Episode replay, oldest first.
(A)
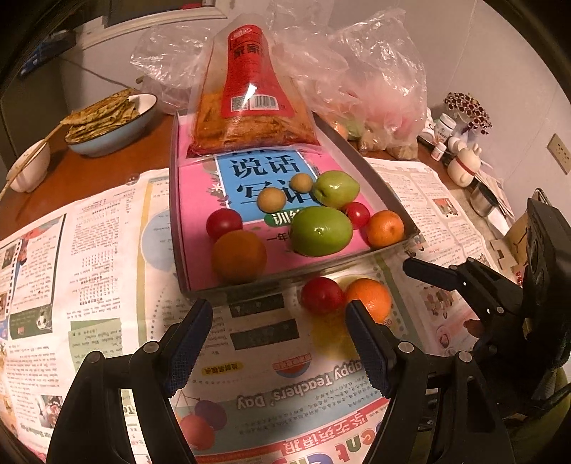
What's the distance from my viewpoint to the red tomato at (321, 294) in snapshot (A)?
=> Around 6.2 inches.
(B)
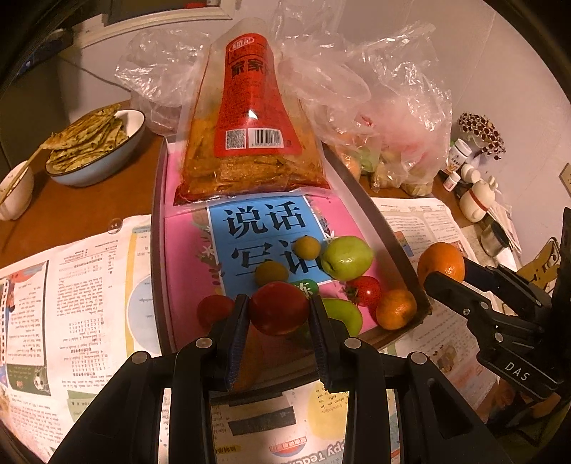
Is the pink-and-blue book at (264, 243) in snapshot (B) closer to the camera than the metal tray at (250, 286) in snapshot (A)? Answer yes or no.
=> No.
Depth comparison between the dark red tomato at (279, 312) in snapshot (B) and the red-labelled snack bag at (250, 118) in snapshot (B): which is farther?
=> The red-labelled snack bag.
